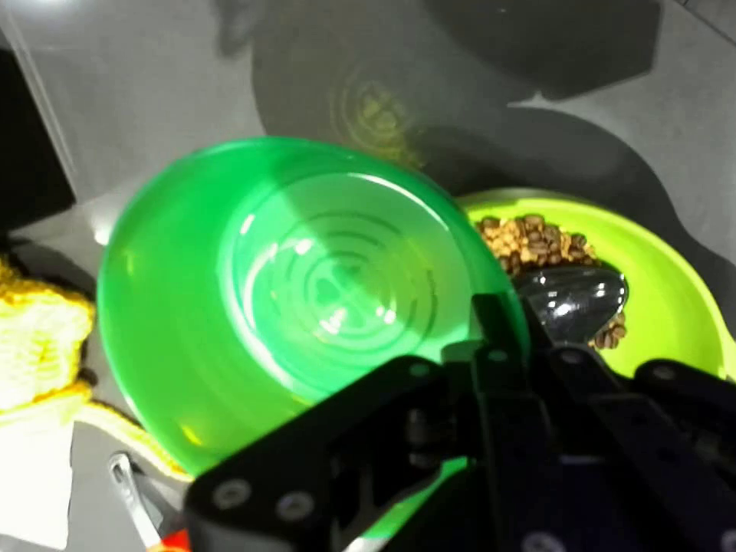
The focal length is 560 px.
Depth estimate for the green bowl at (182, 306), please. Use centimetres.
Close to 20.7 cm.

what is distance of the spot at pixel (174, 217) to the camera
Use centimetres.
Roughly 18.9 cm.

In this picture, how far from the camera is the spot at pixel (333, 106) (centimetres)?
31.8 cm.

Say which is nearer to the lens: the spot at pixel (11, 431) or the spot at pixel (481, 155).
Going with the spot at pixel (481, 155).

